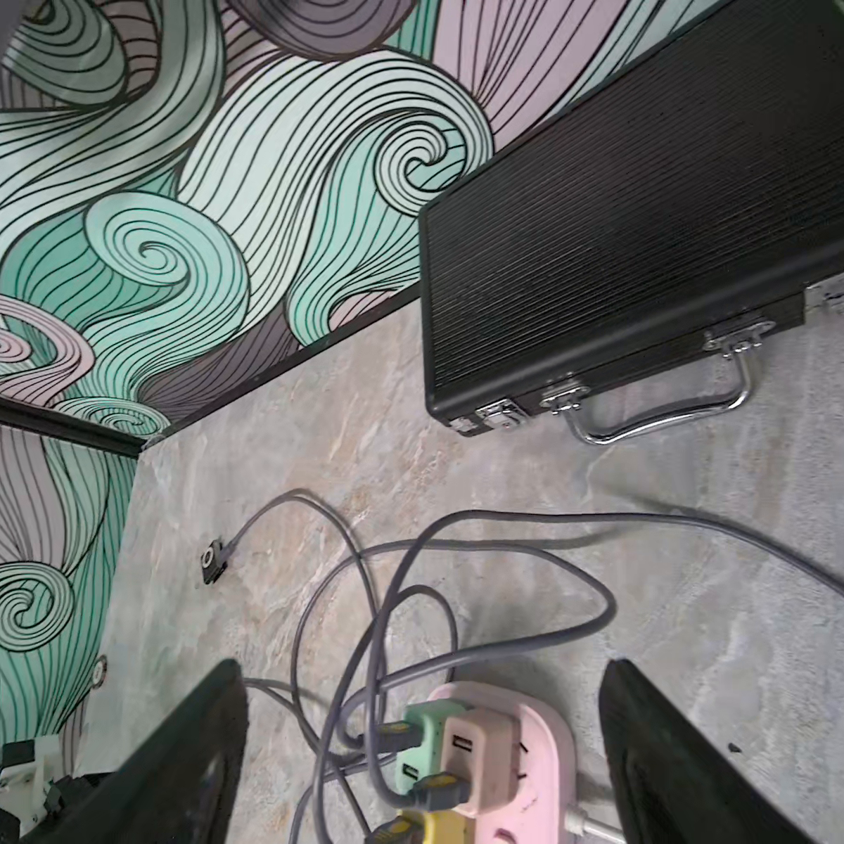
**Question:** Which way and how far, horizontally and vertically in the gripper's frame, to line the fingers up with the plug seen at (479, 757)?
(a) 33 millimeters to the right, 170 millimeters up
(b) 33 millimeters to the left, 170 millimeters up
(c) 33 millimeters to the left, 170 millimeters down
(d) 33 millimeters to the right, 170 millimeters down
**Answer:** d

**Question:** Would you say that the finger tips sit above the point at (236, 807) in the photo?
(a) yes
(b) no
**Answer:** a

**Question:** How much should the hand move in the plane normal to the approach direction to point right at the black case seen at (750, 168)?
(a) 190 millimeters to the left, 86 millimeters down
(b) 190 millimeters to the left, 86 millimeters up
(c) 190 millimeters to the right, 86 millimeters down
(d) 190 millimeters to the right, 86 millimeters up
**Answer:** d

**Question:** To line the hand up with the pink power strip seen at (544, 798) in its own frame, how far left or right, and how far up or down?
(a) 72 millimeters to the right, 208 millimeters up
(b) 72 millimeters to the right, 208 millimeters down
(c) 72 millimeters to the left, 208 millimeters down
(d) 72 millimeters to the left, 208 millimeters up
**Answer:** b

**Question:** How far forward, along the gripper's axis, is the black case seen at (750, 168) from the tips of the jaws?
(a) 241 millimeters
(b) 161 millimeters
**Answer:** a

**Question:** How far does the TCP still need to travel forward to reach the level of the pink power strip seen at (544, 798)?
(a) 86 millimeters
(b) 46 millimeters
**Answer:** a

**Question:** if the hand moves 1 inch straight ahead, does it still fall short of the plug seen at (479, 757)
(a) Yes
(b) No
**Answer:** a

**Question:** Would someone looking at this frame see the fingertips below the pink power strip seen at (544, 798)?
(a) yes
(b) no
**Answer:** b

